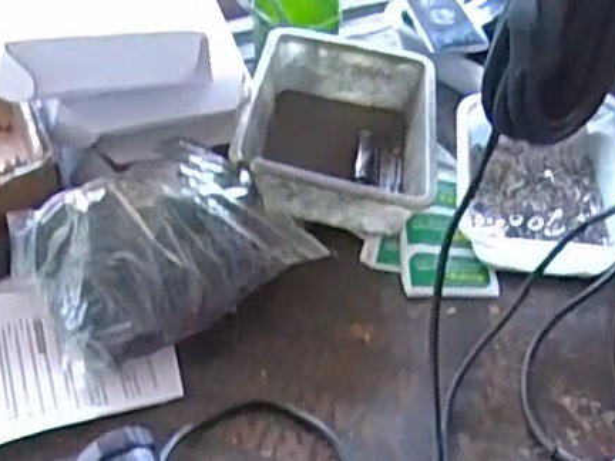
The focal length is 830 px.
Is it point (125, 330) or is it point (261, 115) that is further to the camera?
point (261, 115)

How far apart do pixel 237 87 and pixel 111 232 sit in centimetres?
23.7

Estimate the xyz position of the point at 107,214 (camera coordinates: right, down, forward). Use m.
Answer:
(-0.187, -0.015, 0.786)

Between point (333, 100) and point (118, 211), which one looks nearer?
point (118, 211)

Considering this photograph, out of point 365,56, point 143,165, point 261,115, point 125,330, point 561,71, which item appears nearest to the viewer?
point 561,71

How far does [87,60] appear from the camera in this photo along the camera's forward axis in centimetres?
85.0

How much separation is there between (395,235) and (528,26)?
571 mm

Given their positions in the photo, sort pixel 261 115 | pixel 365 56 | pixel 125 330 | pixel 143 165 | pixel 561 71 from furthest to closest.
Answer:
pixel 365 56
pixel 261 115
pixel 143 165
pixel 125 330
pixel 561 71

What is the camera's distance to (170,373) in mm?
777

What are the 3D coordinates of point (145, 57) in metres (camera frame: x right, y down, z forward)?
(-0.166, -0.178, 0.859)

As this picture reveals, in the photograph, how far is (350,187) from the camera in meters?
0.84

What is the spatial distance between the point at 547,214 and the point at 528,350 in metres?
0.18

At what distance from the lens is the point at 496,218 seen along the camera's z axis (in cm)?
90.2

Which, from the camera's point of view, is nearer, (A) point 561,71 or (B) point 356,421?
(A) point 561,71

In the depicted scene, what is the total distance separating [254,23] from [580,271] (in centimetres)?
55.0

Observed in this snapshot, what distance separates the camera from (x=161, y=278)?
757 mm

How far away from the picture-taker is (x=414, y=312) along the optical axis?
2.755ft

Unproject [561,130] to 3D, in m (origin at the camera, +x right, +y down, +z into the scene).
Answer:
(0.141, -0.056, 0.456)

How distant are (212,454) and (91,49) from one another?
421 millimetres

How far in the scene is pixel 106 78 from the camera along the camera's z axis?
2.807 feet

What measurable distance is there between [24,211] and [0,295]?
0.274 ft

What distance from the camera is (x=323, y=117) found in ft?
3.38

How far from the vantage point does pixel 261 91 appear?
0.94m
